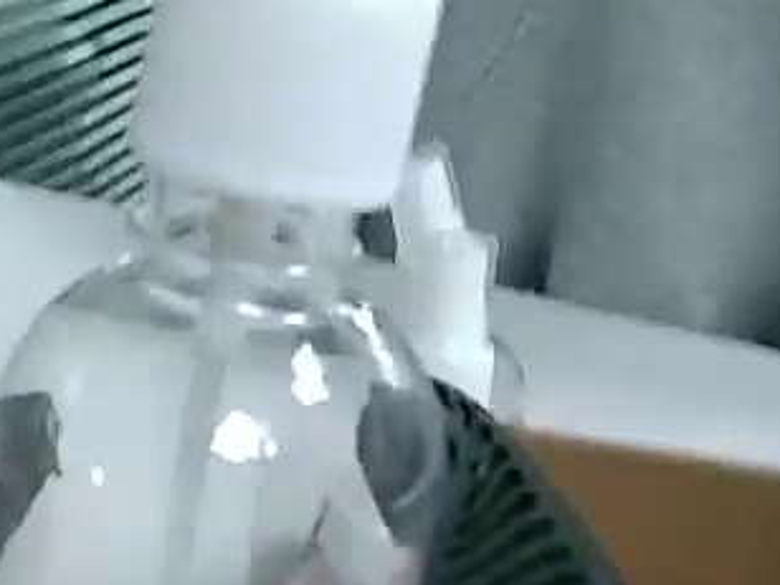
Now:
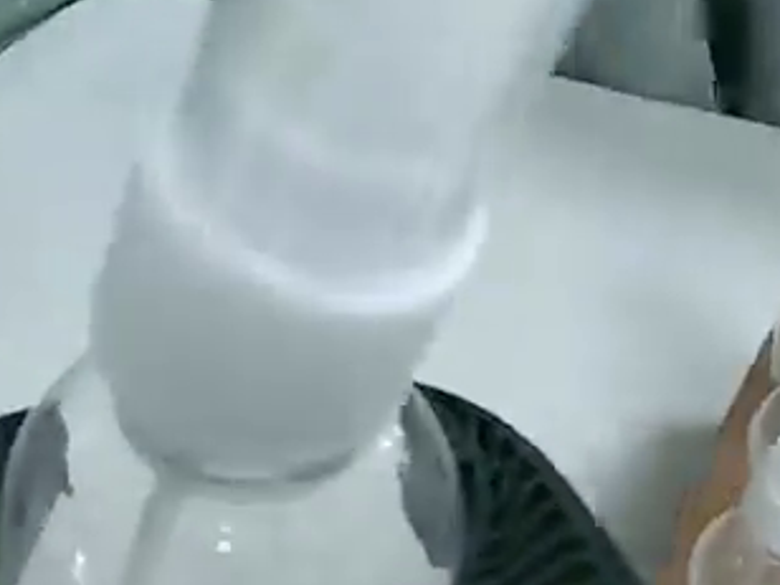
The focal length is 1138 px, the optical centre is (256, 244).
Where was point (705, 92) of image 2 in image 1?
hidden
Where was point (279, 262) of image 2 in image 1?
moved
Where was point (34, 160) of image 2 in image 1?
out of view
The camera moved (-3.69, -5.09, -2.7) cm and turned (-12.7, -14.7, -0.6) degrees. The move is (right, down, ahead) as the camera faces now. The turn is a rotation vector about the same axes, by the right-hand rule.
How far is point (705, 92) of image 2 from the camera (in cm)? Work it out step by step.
In image 1: hidden, so can't triangulate
Estimated depth: about 55.4 cm
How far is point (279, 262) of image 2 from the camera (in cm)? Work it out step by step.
In image 1: it moved, so can't triangulate
Estimated depth: about 8.1 cm
